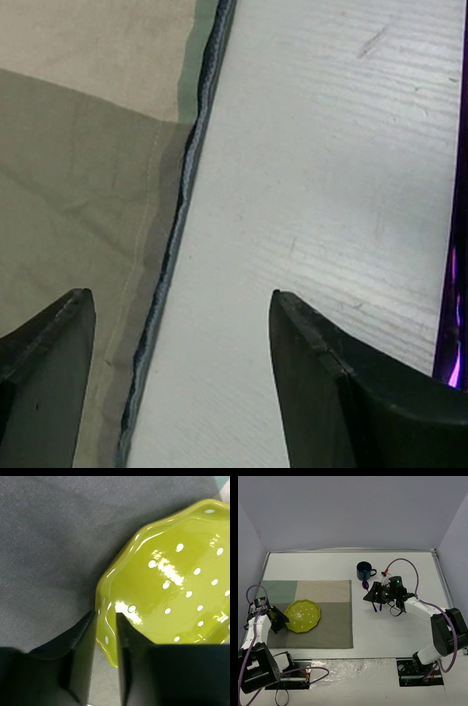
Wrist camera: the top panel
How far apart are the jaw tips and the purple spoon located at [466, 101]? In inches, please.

4.5

